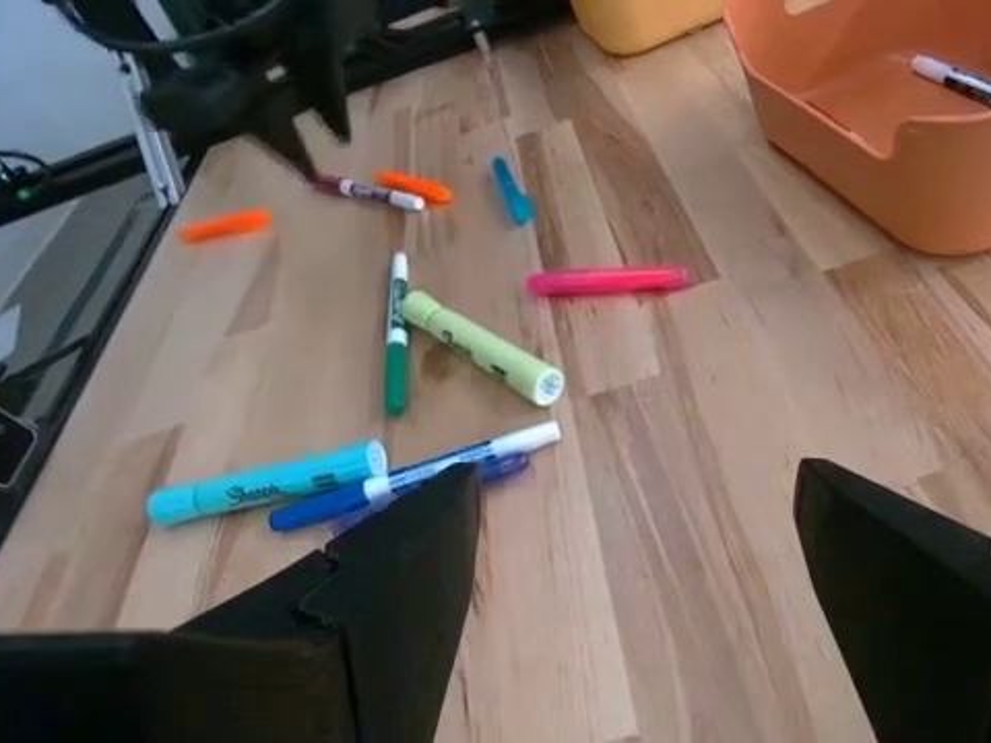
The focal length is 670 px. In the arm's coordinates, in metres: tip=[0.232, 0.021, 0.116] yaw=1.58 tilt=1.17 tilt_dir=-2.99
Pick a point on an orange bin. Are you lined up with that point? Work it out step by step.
Orange bin: at (963, 174)
Spot straight below the gripper: (755, 735)
Gap right in the image ≈ 0.119 m
Gap up in the image ≈ 0.173 m
Image right, in the arm's axes = (cos(yaw), sin(yaw)) = (cos(1.58), sin(1.58)) = (-0.009, 1.000)
Image up, in the arm's axes = (-sin(yaw), cos(yaw)) = (-1.000, -0.009)
Move = gap right * image right + gap up * image up = 0.119 * (-0.009, 1.000) + 0.173 * (-1.000, -0.009) = (-0.174, 0.117) m
Goal = tip + move = (0.232, 0.021) + (-0.174, 0.117) = (0.058, 0.138) m
Length of the move = sqrt((-0.174)^2 + 0.117^2) = 0.210 m
Lined up (within 0.02 m)? 0.210 >= 0.02, so no
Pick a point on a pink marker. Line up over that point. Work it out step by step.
Pink marker: at (585, 281)
Spot straight below the gripper: (755, 735)
Gap right in the image ≈ -0.048 m
Gap up in the image ≈ 0.219 m
Image right, in the arm's axes = (cos(yaw), sin(yaw)) = (cos(1.58), sin(1.58)) = (-0.009, 1.000)
Image up, in the arm's axes = (-sin(yaw), cos(yaw)) = (-1.000, -0.009)
Move = gap right * image right + gap up * image up = -0.048 * (-0.009, 1.000) + 0.219 * (-1.000, -0.009) = (-0.219, -0.050) m
Goal = tip + move = (0.232, 0.021) + (-0.219, -0.050) = (0.013, -0.029) m
Length of the move = sqrt((-0.219)^2 + (-0.050)^2) = 0.225 m
Lined up to begin with (within 0.02 m)? 0.225 >= 0.02, so no
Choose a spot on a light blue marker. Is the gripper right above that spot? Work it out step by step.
Light blue marker: at (250, 488)
Spot straight below the gripper: (755, 735)
Gap right in the image ≈ -0.209 m
Gap up in the image ≈ 0.117 m
Image right, in the arm's axes = (cos(yaw), sin(yaw)) = (cos(1.58), sin(1.58)) = (-0.009, 1.000)
Image up, in the arm's axes = (-sin(yaw), cos(yaw)) = (-1.000, -0.009)
Move = gap right * image right + gap up * image up = -0.209 * (-0.009, 1.000) + 0.117 * (-1.000, -0.009) = (-0.115, -0.210) m
Goal = tip + move = (0.232, 0.021) + (-0.115, -0.210) = (0.117, -0.189) m
Length of the move = sqrt((-0.115)^2 + (-0.210)^2) = 0.239 m
Lined up (within 0.02 m)? 0.239 >= 0.02, so no
